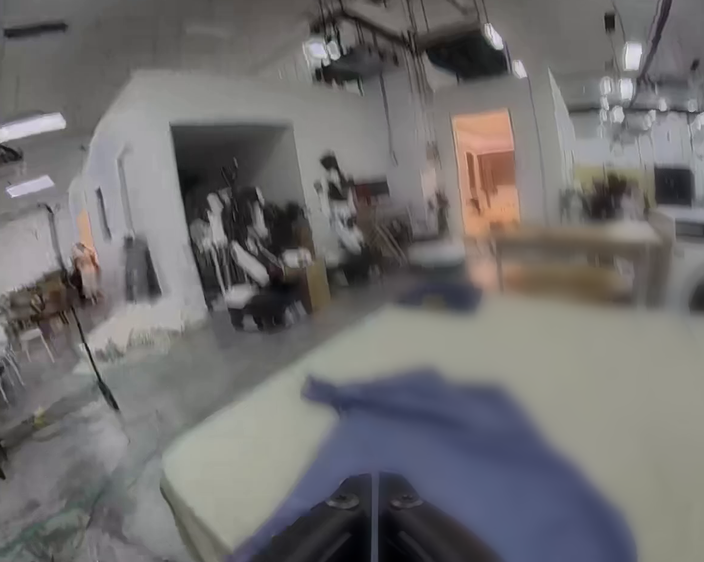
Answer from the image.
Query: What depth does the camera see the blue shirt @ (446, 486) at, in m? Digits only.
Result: 0.40
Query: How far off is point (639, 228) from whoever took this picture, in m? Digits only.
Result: 1.37
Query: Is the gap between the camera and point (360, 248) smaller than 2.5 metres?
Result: No
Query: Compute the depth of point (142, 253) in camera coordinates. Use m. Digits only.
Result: 3.62
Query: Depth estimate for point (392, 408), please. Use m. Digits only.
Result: 0.57
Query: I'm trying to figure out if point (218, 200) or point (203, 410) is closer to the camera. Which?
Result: point (203, 410)
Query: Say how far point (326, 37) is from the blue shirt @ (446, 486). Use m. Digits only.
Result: 5.83
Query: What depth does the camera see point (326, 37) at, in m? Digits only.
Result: 4.52
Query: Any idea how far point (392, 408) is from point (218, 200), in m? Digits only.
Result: 2.65
